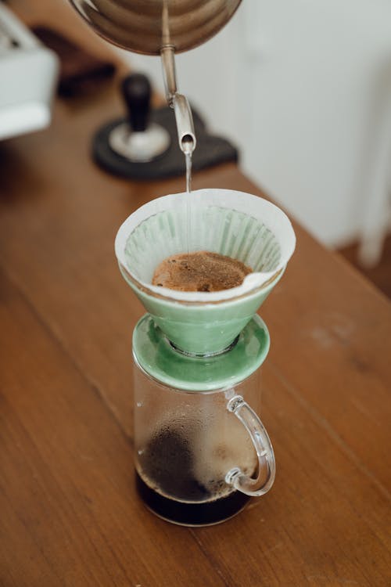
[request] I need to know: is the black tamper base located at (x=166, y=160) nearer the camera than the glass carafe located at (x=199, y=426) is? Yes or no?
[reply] No.
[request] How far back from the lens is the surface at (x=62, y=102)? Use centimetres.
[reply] 113.8
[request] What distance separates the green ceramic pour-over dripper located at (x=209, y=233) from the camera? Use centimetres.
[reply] 68.2
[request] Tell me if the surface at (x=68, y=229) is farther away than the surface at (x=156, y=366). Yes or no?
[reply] Yes.
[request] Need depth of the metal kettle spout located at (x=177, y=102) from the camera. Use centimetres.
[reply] 66.2
